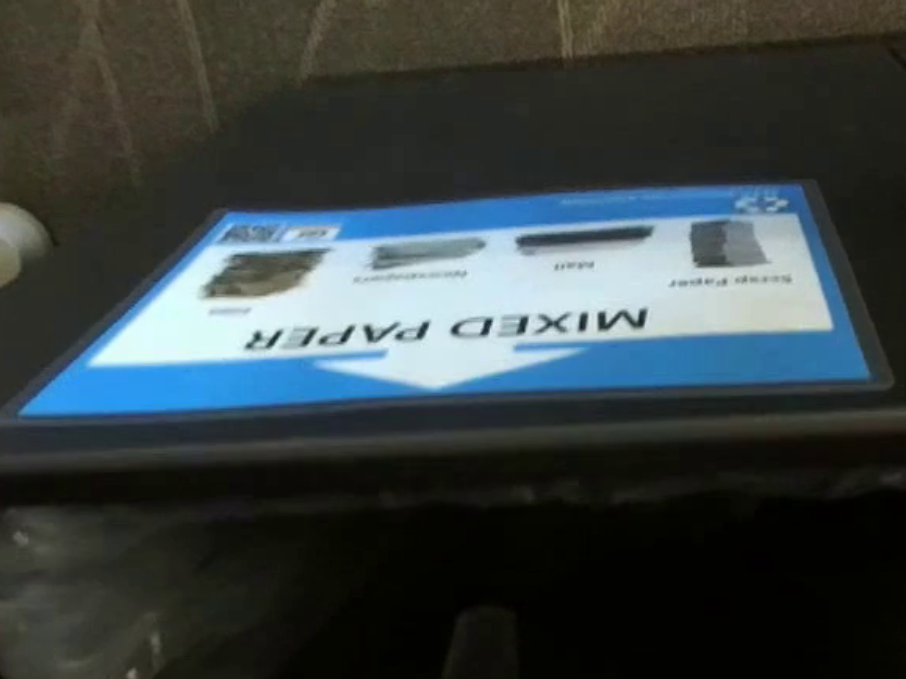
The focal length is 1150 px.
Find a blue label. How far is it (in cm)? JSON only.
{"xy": [636, 287], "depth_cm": 44.0}
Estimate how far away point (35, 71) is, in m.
0.952
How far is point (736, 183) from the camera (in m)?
0.548
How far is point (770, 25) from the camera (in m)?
0.919
